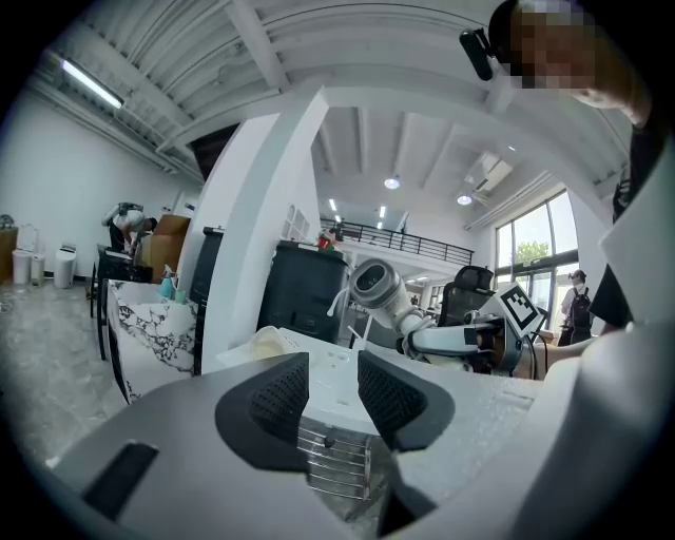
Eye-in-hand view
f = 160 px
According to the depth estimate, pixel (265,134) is 1.6 metres from the camera.
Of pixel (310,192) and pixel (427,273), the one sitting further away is pixel (427,273).
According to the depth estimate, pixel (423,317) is 0.2 metres from the camera.
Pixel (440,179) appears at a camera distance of 4.9 metres.
